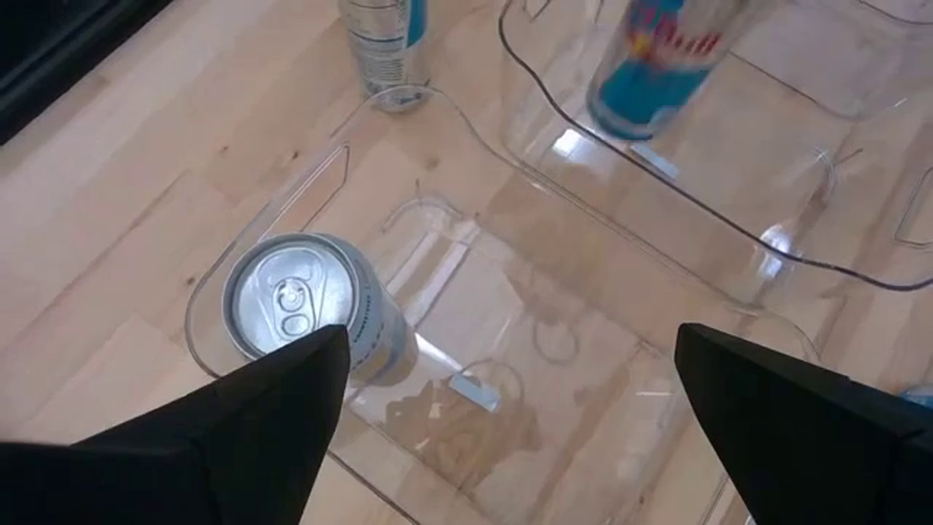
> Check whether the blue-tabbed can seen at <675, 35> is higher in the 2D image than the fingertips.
Yes.
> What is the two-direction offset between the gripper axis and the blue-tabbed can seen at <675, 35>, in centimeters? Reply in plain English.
To line the gripper up with the blue-tabbed can seen at <675, 35> in its own frame, it should move 7.8 cm to the right and 8.1 cm up.
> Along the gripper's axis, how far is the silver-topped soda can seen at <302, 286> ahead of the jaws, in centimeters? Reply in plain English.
Along the gripper's pointing direction, the silver-topped soda can seen at <302, 286> lies ahead of the fingertips by 8.1 cm.
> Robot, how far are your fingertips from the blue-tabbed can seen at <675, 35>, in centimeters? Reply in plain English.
The blue-tabbed can seen at <675, 35> sits 17.1 cm from the gripper's fingertips.
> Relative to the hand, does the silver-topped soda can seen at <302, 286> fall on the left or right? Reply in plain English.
With respect to the fingers, the silver-topped soda can seen at <302, 286> is located on the left.
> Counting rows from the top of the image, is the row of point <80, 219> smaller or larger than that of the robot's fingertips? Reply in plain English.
The row number is smaller for point <80, 219>.
